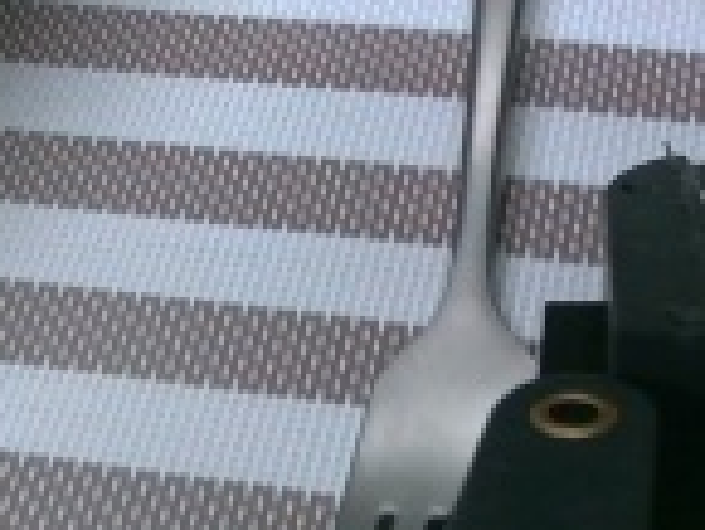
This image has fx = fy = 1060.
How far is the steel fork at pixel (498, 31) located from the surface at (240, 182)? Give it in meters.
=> ~0.042 m
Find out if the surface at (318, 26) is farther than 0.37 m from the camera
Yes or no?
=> no
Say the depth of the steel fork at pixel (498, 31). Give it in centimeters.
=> It's roughly 15.0 cm from the lens.
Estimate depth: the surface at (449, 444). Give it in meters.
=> That's 0.113 m.
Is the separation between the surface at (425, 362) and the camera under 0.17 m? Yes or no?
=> yes
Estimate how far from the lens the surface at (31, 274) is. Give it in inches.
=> Approximately 6.4 in.
